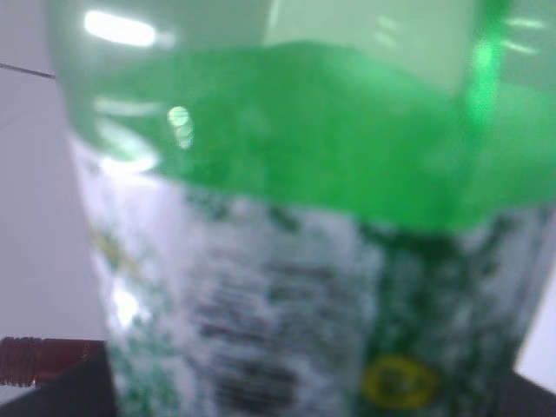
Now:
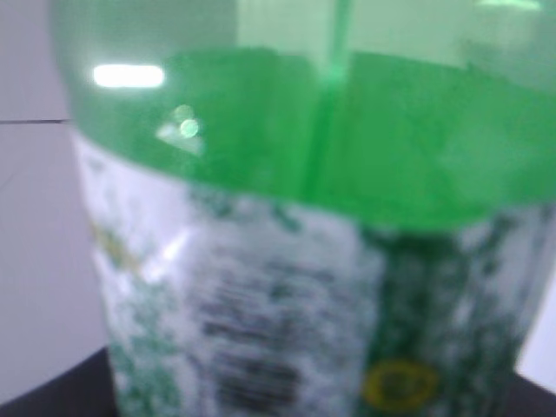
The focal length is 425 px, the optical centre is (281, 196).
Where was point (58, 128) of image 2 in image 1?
[59, 87]
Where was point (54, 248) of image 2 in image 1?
[23, 205]
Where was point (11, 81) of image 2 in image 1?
[23, 29]
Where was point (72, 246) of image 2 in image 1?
[43, 207]
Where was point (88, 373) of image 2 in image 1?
on the gripper
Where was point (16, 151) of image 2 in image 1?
[9, 100]
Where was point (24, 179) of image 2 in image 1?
[11, 129]
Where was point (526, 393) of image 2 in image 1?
on the gripper
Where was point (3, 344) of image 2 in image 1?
out of view
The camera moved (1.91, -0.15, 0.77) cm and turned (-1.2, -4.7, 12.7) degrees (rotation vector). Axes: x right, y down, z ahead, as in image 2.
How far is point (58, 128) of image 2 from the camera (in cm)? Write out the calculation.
Match in image 1: (59, 87)
Lens distortion: small
Without the rotation = (59, 87) rotated by (1.2, 4.7, -12.7) degrees = (82, 128)
Disparity in x = 82 − 58 = 24 px
Pixels from centre = 82 − 281 = -199 px
Depth = (focal length × move right − pixels from centre × move ahead) / disparity = (425 × 1.91 − (-199) × 0.77) / 24 = (811.75 − (-153.23)) / 24 = 964.98 / 24 = 40.2 cm
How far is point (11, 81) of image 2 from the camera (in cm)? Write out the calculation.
Match in image 1: (23, 29)
Lens distortion: small
Without the rotation = (23, 29) rotated by (1.2, 4.7, -12.7) degrees = (37, 82)
Disparity in x = 37 − 11 = 26 px
Pixels from centre = 37 − 281 = -244 px
Depth = (focal length × move right − pixels from centre × move ahead) / disparity = (425 × 1.91 − (-244) × 0.77) / 26 = (811.75 − (-187.88)) / 26 = 999.63 / 26 = 38.4 cm
